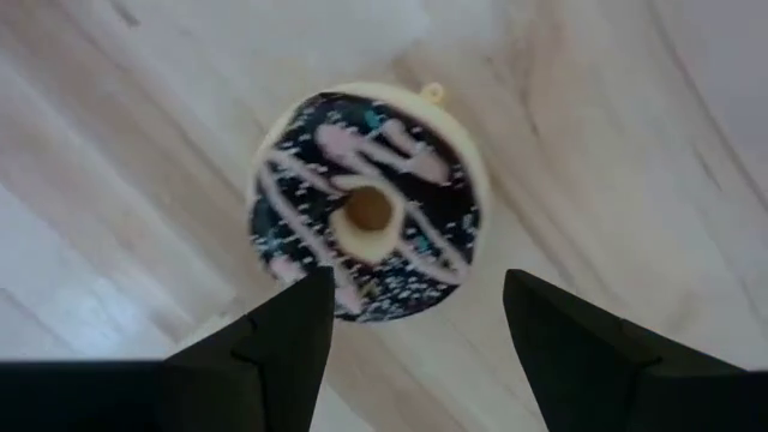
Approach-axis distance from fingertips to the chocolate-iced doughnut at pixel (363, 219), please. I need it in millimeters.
26 millimeters.

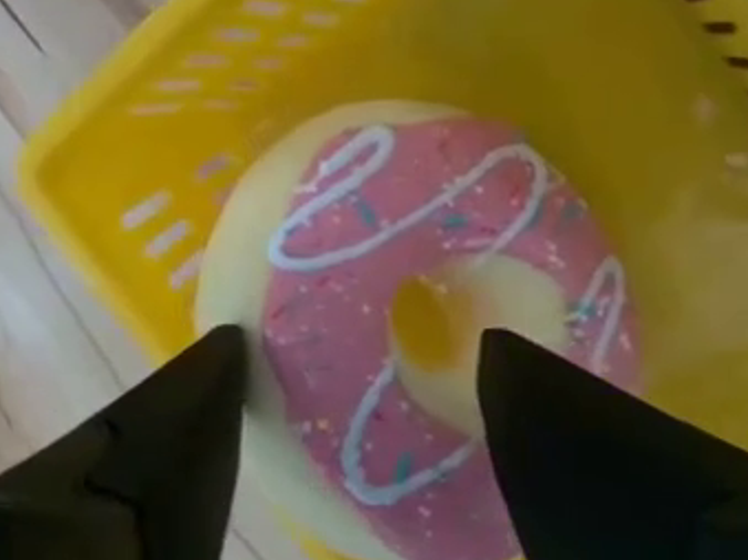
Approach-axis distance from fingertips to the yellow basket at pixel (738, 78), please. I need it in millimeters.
34 millimeters.

